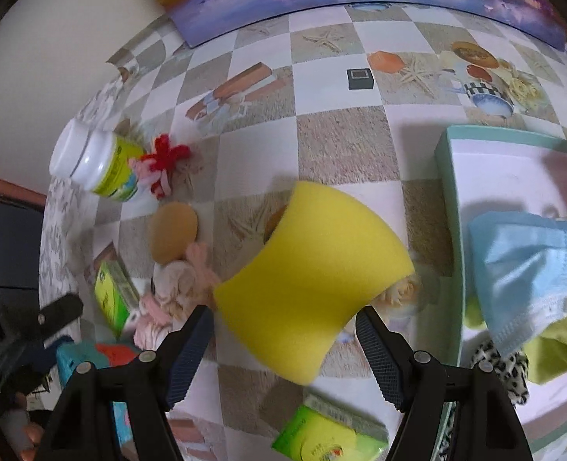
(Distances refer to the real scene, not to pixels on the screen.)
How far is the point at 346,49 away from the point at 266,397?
285mm

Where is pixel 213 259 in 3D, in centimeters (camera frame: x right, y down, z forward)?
(-5.1, 2.1, 16.7)

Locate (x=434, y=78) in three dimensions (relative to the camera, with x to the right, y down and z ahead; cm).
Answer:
(11.9, -12.3, 13.3)

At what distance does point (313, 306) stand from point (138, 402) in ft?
0.30

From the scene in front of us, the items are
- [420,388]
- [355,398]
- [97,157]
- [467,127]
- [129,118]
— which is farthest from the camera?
[129,118]

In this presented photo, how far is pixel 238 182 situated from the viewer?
0.559ft

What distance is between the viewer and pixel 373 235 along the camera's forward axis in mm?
117

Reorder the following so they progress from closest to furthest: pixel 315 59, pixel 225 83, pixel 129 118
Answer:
pixel 315 59, pixel 225 83, pixel 129 118

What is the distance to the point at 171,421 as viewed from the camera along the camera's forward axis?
156mm

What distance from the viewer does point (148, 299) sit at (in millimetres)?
157

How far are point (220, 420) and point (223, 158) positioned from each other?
21.1 cm

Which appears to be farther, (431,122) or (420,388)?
(431,122)

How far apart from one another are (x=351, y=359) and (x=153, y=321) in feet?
0.47

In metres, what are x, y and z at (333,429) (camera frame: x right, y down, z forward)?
(0.029, 0.113, 0.099)

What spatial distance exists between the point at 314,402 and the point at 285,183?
142mm

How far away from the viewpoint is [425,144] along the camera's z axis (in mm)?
131

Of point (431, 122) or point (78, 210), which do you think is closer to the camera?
point (431, 122)

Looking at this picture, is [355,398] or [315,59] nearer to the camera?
[355,398]

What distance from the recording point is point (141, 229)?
0.20m

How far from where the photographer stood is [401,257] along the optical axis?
114 millimetres

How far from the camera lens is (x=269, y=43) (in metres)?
0.19

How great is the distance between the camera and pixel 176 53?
0.26m

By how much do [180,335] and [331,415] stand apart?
0.10 meters
